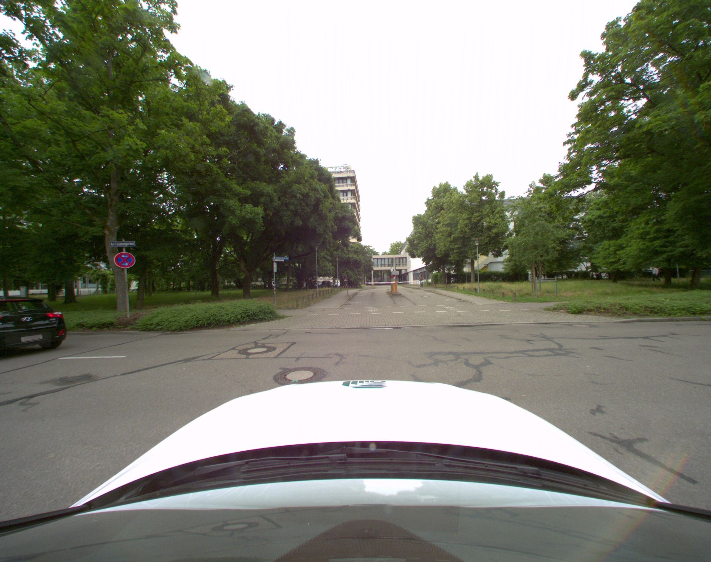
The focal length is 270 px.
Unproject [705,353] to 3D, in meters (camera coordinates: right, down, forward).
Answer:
(6.57, 1.38, 5.07)

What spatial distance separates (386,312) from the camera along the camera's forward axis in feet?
40.4

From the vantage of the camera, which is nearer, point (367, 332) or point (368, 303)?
point (367, 332)

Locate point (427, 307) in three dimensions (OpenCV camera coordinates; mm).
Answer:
(3446, 1434, 13616)

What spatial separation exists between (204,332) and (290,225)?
791cm

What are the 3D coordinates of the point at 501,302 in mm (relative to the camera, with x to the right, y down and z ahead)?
(7858, 1285, 14797)

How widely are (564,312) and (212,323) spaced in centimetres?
1402

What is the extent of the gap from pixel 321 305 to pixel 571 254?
98.3 ft

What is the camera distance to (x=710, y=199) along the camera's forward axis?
47.2 ft

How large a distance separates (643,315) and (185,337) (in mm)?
15891

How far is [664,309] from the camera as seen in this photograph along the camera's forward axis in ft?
31.9

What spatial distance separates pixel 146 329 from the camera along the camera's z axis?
9767 millimetres

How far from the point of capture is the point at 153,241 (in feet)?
51.4

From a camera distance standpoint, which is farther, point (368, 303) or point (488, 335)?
point (368, 303)

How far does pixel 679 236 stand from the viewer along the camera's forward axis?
1646 centimetres

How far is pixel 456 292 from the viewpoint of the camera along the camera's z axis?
23.7 metres

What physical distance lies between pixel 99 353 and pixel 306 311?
820cm

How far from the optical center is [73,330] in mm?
6987

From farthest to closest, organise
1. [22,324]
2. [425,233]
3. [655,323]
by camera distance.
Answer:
[425,233] > [655,323] > [22,324]

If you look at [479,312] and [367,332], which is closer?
[367,332]

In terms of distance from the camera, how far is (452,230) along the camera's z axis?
112 feet

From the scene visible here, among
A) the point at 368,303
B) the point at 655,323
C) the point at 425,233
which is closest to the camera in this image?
the point at 655,323

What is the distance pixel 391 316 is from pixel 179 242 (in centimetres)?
1384
